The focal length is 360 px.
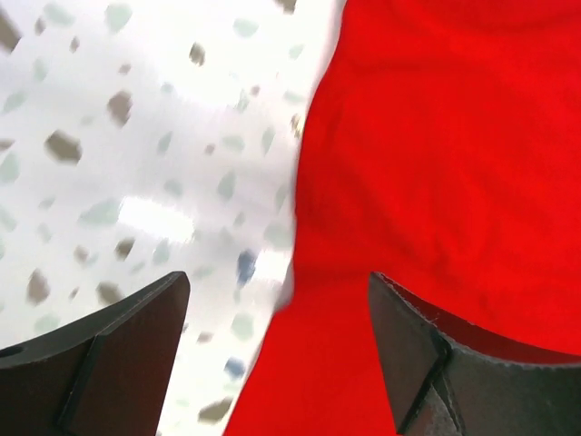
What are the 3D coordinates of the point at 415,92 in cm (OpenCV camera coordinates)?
(6.9, -7.5, 20.4)

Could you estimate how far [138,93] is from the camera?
0.631ft

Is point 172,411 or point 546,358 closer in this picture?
point 546,358

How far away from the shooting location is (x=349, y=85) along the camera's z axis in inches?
7.95

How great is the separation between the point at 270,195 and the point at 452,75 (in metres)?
0.13

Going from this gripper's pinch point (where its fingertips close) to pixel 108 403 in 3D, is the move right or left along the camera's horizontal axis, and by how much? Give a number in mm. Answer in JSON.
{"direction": "left", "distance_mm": 36}

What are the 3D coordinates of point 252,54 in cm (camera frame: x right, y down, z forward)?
(-2.4, -9.2, 19.5)

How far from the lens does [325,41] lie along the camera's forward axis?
19.7cm

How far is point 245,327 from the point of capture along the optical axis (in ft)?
0.76

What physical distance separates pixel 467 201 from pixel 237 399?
203 millimetres

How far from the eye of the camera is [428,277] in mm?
235

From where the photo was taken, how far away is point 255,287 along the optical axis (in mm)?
227

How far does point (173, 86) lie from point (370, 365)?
8.58 inches

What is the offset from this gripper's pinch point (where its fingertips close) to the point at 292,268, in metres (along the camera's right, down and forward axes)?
(0.006, 0.006, 0.078)

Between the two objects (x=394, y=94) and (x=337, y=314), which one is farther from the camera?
(x=337, y=314)

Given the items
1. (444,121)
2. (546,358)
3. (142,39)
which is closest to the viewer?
(546,358)

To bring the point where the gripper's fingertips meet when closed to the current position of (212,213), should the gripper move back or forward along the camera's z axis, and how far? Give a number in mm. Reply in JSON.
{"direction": "forward", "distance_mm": 64}

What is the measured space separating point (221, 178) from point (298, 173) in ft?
0.15

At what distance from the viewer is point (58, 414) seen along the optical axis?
2.56 inches

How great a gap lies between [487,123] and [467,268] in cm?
9.4

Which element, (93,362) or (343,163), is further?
(343,163)

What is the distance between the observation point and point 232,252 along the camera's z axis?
0.720 ft

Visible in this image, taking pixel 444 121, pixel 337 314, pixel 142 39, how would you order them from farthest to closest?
pixel 337 314 → pixel 444 121 → pixel 142 39

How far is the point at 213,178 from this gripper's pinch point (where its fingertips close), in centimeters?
8.7

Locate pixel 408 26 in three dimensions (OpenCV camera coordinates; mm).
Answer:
(63, -109, 197)

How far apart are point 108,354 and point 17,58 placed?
0.599 feet

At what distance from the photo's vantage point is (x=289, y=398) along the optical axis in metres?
0.24
